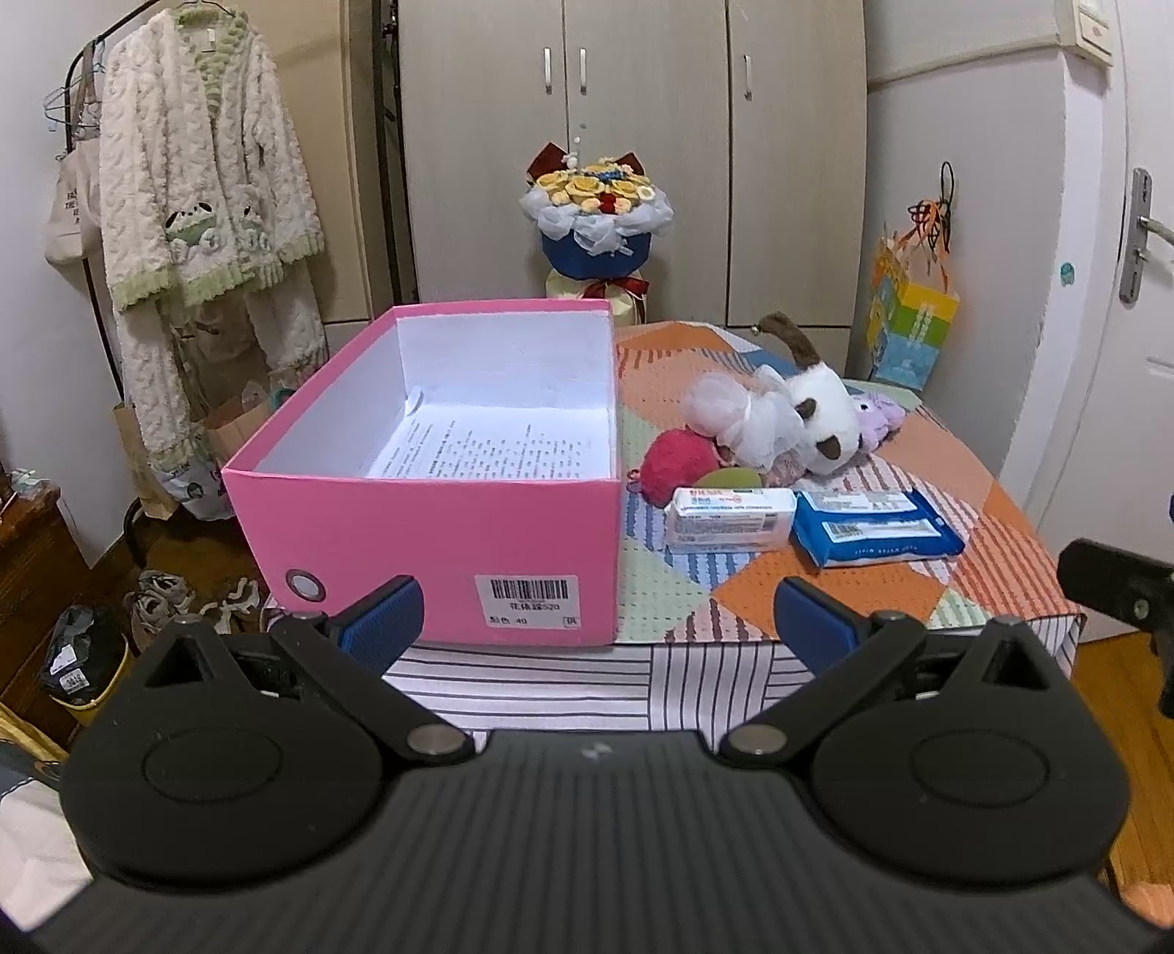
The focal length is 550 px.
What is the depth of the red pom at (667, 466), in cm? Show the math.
Physical size ≈ 6.0 cm
Opposite edges: (640, 486), (707, 438)
Apparent size = √((707 − 640)² + (486 − 438)²) = 82 px
Depth = focal length × physical size / apparent size = 550 × 6.0 / 82 = 40.2 cm
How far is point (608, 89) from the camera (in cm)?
95.7
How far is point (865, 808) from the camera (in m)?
0.044
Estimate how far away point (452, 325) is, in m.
0.478
